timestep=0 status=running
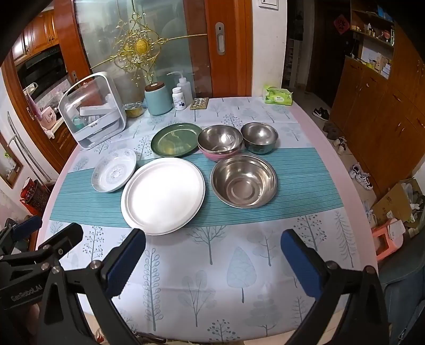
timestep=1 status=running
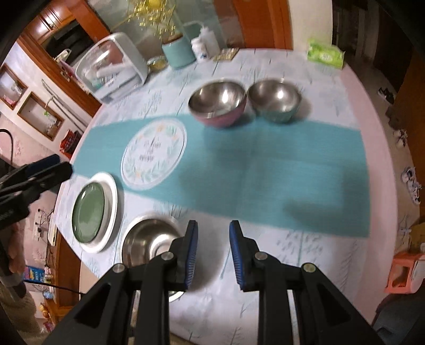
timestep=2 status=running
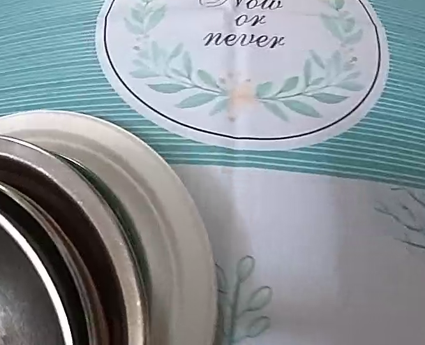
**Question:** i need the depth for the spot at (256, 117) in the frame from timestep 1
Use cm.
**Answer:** 32.2 centimetres.

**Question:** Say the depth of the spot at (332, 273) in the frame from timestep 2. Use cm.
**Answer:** It's roughly 19.4 centimetres from the lens.

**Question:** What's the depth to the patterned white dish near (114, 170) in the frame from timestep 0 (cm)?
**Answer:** Somewhere near 46.1 centimetres.

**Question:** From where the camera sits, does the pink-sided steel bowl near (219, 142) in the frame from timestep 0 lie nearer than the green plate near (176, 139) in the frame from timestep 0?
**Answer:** Yes

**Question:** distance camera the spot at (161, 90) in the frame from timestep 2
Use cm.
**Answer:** Roughly 23.9 centimetres.

